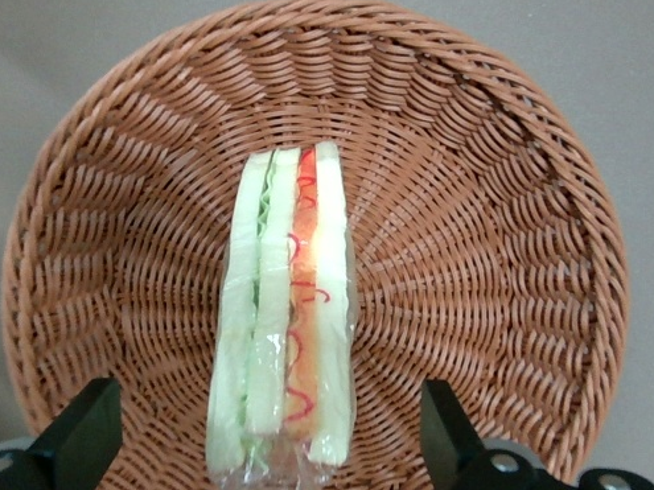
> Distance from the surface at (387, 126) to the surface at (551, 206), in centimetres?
That's roughly 9.0 centimetres.
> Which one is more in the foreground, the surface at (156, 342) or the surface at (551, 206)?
The surface at (551, 206), by the look of it.
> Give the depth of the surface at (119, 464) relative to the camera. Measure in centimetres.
The surface at (119, 464) sits about 26.6 centimetres away.
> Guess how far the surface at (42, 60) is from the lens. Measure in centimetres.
27.3 centimetres or so.
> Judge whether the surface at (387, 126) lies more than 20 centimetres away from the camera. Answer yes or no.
yes
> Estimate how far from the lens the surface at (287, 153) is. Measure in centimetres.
I'd estimate 25.2 centimetres.
